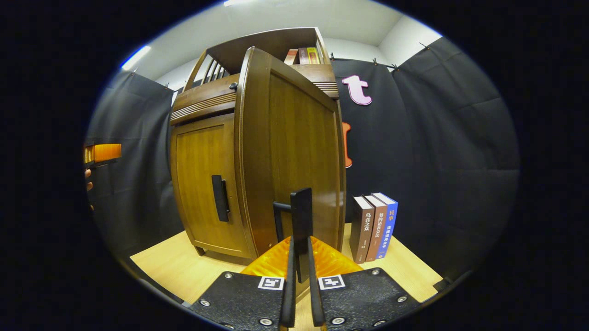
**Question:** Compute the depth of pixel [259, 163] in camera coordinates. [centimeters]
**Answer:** about 12.5 cm

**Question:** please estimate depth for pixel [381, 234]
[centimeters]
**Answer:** about 21.4 cm

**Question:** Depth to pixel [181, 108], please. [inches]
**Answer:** about 8.7 in

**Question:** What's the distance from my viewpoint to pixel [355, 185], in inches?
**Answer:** about 23.2 in

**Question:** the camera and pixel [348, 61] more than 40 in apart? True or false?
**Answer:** false

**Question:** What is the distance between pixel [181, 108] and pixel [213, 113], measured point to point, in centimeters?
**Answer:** about 10.3 cm

